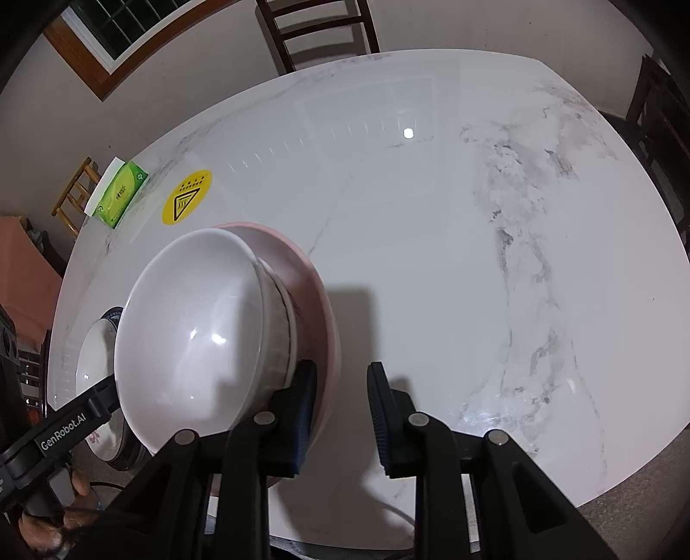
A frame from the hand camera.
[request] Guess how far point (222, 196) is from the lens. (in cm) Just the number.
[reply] 28.2
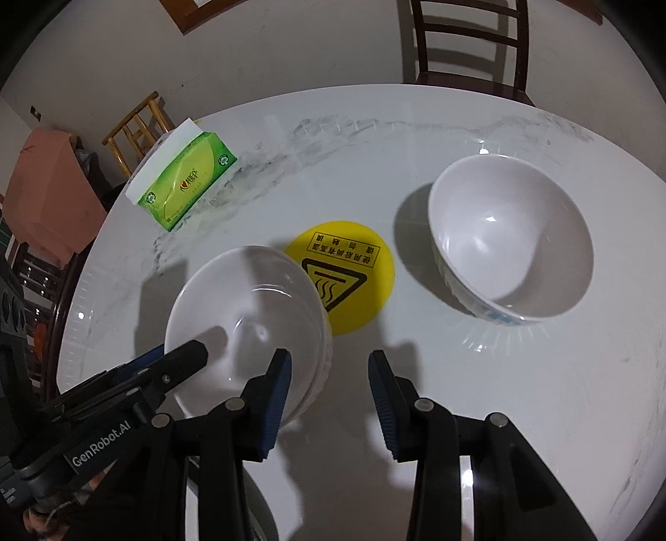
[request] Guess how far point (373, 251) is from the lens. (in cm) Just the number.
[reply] 19.7
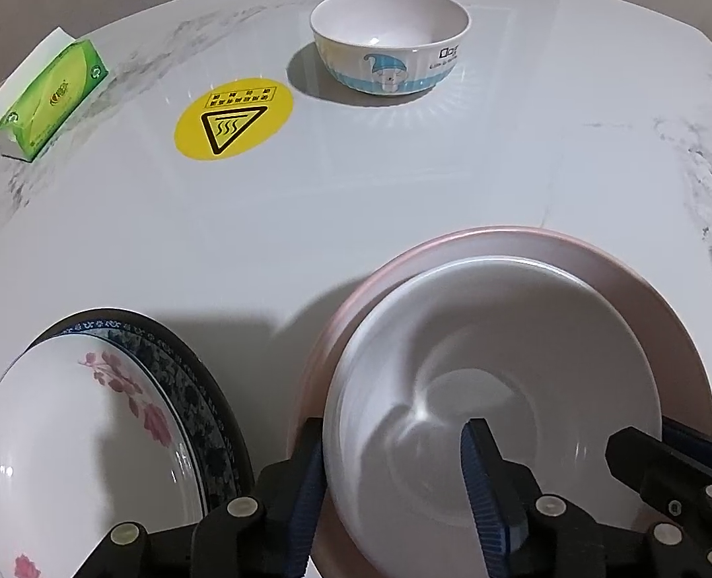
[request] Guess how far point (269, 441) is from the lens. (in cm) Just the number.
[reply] 18.7
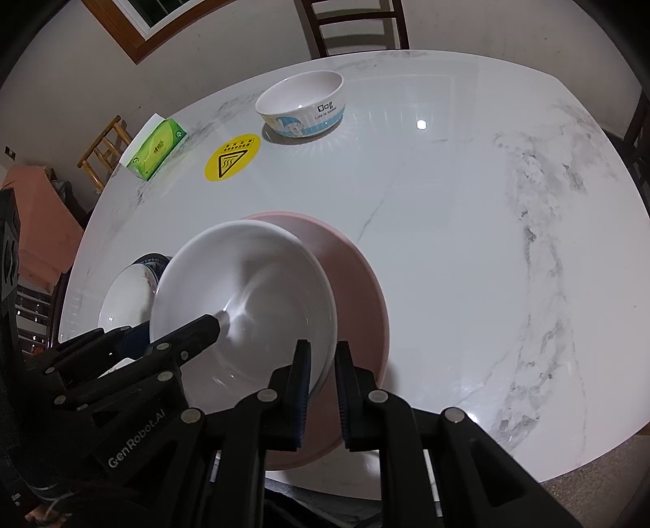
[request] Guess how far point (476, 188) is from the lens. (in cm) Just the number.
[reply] 20.0
